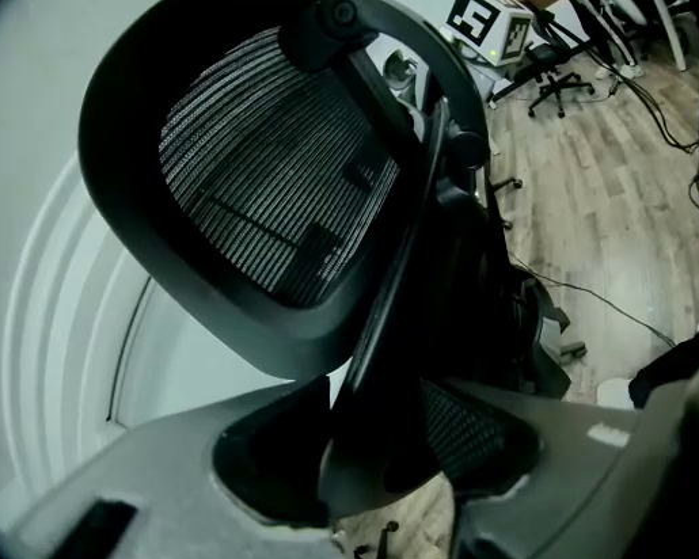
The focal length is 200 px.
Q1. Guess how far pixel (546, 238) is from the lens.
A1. 83.5 cm

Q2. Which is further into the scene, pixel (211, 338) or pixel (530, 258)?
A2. Pixel (211, 338)

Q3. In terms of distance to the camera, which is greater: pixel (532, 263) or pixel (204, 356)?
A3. Pixel (204, 356)

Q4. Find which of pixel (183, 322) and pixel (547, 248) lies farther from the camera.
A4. Pixel (183, 322)

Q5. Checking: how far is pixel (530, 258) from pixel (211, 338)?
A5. 192.9 cm

